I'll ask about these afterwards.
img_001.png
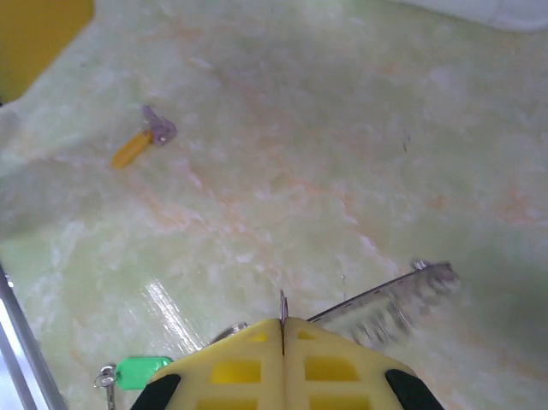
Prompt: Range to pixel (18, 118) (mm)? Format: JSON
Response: {"answer_mm": 362}

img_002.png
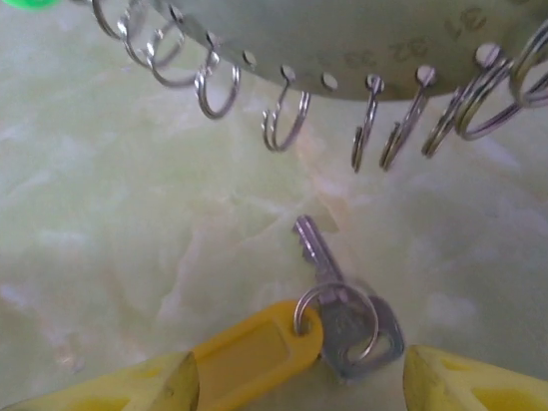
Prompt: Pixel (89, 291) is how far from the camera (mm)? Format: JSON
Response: {"answer_mm": 130}

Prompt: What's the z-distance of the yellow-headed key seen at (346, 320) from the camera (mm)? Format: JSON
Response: {"answer_mm": 113}

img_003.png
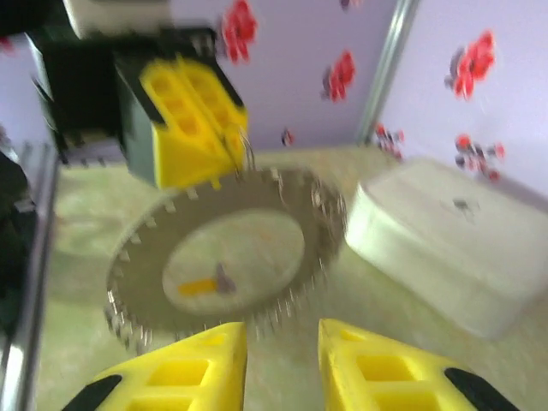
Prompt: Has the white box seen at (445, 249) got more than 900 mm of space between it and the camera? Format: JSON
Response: {"answer": false}

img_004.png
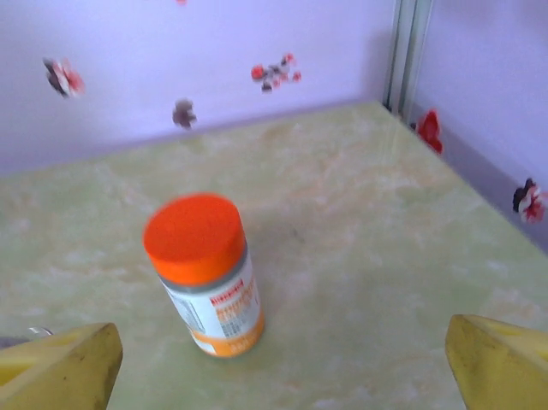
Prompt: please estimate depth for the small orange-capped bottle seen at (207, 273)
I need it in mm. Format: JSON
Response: {"answer_mm": 165}

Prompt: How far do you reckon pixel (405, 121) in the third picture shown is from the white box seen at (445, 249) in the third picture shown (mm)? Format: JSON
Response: {"answer_mm": 491}

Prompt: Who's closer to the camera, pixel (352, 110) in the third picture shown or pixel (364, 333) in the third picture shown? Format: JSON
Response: {"answer": "pixel (364, 333) in the third picture shown"}

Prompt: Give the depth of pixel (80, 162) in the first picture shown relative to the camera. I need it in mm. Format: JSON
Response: {"answer_mm": 324}

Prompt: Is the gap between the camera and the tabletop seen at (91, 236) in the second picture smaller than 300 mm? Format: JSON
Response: {"answer": true}

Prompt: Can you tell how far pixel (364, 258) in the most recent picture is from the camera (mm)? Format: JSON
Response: {"answer_mm": 283}

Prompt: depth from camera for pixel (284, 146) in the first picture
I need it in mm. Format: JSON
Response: {"answer_mm": 280}

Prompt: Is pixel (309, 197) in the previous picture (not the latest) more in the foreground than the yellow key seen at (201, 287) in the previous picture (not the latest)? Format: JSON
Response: {"answer": true}

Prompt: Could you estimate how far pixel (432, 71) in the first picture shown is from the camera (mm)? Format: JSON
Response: {"answer_mm": 269}

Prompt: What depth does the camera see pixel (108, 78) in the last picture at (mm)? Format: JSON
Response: {"answer_mm": 415}

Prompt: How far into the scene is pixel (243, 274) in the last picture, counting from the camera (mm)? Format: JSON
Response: {"answer_mm": 185}

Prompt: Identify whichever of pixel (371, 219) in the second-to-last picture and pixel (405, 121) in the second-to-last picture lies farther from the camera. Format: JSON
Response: {"answer": "pixel (405, 121) in the second-to-last picture"}

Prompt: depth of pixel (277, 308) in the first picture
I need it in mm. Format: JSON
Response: {"answer_mm": 244}

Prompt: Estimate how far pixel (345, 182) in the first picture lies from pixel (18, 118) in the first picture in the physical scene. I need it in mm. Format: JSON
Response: {"answer_mm": 361}

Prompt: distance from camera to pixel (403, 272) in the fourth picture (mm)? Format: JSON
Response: {"answer_mm": 270}

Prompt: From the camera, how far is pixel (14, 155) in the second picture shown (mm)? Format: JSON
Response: {"answer_mm": 160}

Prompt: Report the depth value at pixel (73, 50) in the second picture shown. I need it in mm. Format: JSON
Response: {"answer_mm": 183}

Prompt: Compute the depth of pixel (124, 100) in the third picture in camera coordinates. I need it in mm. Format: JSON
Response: {"answer_mm": 155}

